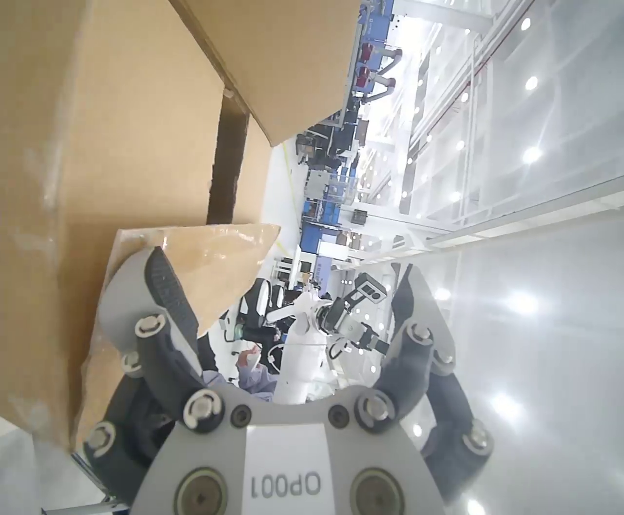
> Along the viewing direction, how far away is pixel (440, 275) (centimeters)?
561.0 centimeters, roughly.
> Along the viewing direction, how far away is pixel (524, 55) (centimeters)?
390.4 centimeters, roughly.
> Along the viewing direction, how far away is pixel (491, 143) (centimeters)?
460.9 centimeters, roughly.
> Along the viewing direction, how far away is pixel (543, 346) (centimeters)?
353.2 centimeters, roughly.
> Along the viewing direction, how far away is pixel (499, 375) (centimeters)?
403.0 centimeters, roughly.
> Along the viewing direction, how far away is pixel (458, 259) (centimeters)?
525.1 centimeters, roughly.
